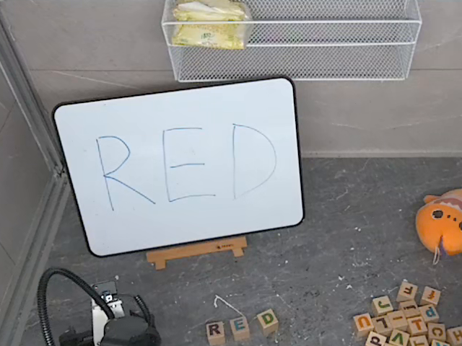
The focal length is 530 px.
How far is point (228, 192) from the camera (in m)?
0.990
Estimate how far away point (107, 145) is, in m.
0.914
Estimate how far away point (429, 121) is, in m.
1.204
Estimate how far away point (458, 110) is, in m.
1.180
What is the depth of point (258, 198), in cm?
99.9
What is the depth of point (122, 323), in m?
0.698
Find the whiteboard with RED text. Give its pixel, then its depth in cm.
(148, 171), 94.6 cm
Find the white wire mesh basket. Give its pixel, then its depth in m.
(375, 40), 0.901 m
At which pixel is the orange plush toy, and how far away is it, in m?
(450, 223), 1.009 m
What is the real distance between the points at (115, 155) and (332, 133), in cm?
51.4
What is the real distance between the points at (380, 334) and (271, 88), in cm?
47.2
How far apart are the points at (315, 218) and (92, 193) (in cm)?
45.3
